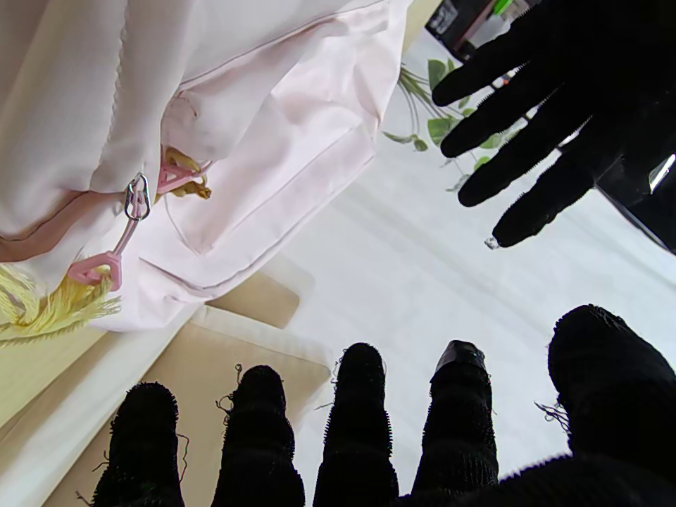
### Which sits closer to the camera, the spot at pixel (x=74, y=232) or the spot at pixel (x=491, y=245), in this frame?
spot at pixel (x=74, y=232)

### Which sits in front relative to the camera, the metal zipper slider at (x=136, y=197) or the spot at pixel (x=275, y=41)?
metal zipper slider at (x=136, y=197)

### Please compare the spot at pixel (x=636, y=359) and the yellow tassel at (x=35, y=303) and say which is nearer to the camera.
spot at pixel (x=636, y=359)

